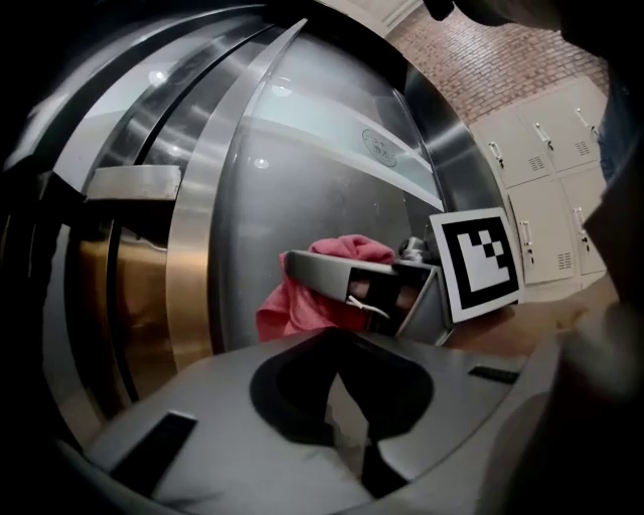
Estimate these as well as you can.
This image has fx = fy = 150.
Depth of the point at 263,287 from the viewer? Give it in centimetres. Leave out the unit. -> 17.9
Am I right that the point at 435,202 is closer to the camera than the point at 339,148, or not? -> No
please estimate depth for the point at 275,170
Give it in centimetres. Leave out the unit. -> 19.3
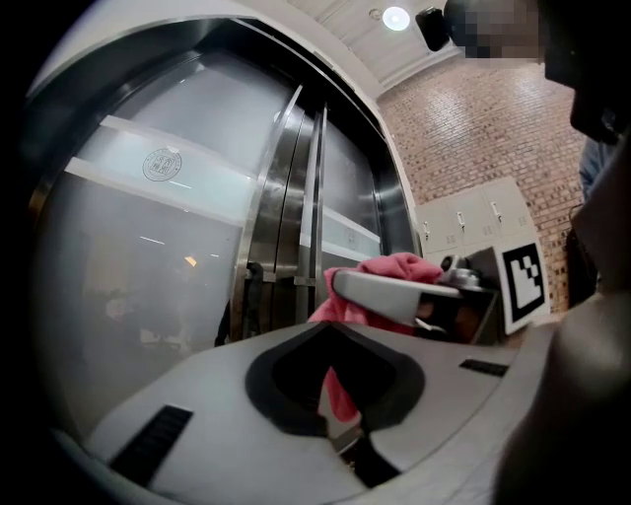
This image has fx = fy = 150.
Depth of the point at 247,121 from the viewer? Give it in centimetres. Leave out the unit. -> 48.6
Am I right that the point at 259,141 is closer to the camera than the point at 194,215, or not? -> No
please estimate depth for the point at 390,242
Give it in centimetres. Leave out the unit. -> 105.7
